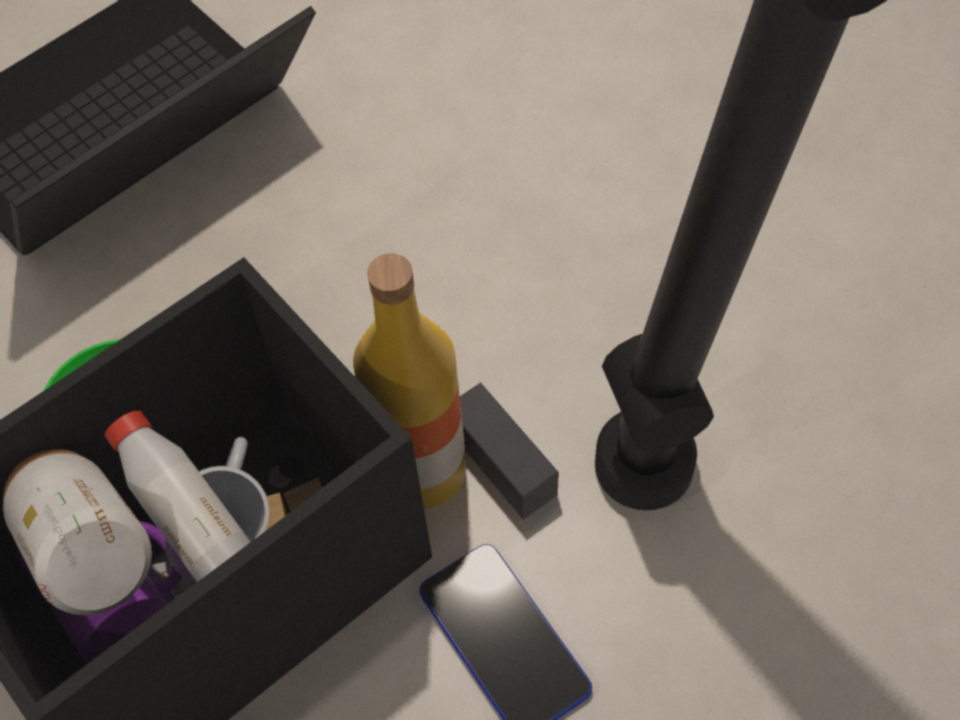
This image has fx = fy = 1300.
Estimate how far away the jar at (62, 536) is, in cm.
82.1
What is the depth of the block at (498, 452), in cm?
113.8
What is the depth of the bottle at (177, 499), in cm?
94.0
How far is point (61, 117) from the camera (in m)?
1.31
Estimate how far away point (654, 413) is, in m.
0.96
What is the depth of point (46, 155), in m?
1.29
